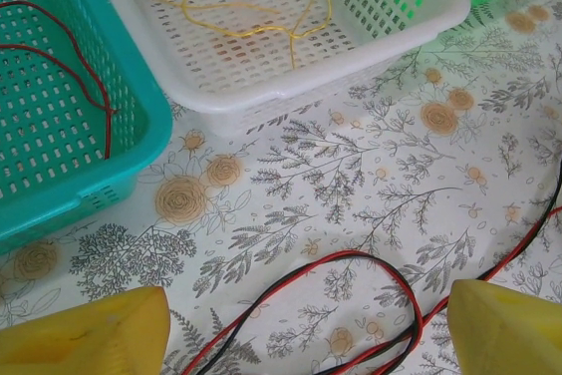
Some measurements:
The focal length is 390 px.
> Distance from the jaw tips to the teal basket located at (x=44, y=135) along the approach axis?
21.9 cm
> Would the gripper have to move left or right to meet the teal basket located at (x=44, y=135)?
left
